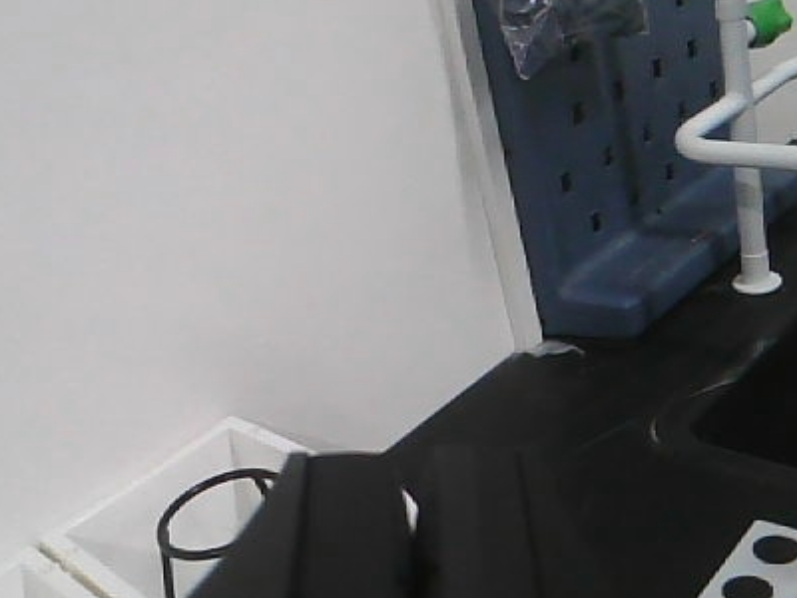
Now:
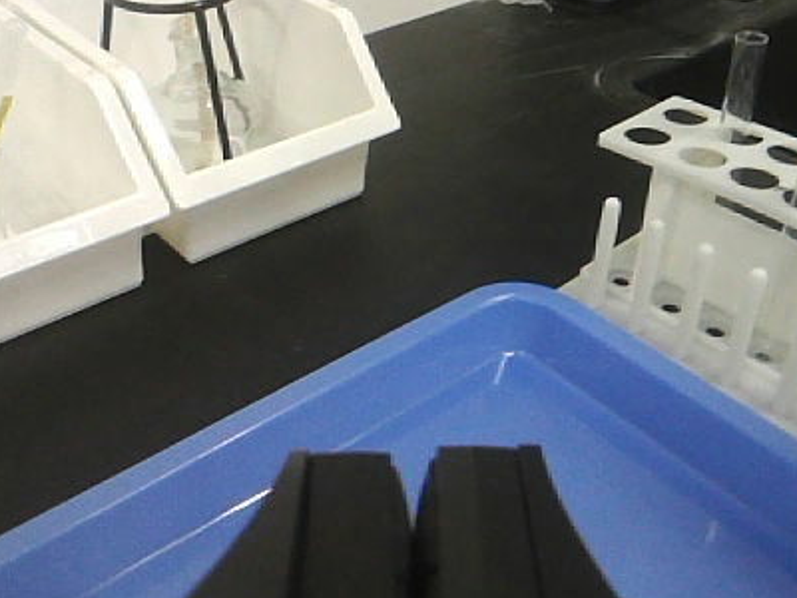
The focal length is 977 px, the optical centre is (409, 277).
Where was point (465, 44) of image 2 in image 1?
[511, 419]
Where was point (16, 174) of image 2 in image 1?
out of view
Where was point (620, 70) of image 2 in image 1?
[673, 417]
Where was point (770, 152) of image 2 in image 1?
out of view
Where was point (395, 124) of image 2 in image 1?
hidden
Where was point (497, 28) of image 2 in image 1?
[536, 391]
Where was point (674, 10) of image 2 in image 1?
[703, 324]
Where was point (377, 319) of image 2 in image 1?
out of view
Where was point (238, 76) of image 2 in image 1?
hidden
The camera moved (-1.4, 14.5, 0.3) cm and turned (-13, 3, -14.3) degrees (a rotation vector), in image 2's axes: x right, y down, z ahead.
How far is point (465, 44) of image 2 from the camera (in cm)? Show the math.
In image 1: (511, 419)
Lens distortion: small
Corrected for the turn = (511, 419) rotated by (13, -3, 14.3) degrees = (449, 212)
Shift in y = 212 - 44 = 168 px
Pixels from centre = 212 - 277 = -65 px
Depth = (focal length * move down - pixels from centre * move ahead) / shift = (977 * 14.5 - (-65) * 0.3) / 168 = (14166.5 - (-19.5)) / 168 = 14186 / 168 = 84.4 cm
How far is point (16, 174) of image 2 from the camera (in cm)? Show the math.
In image 1: out of view, so can't triangulate
Estimated depth ≈ 60.8 cm
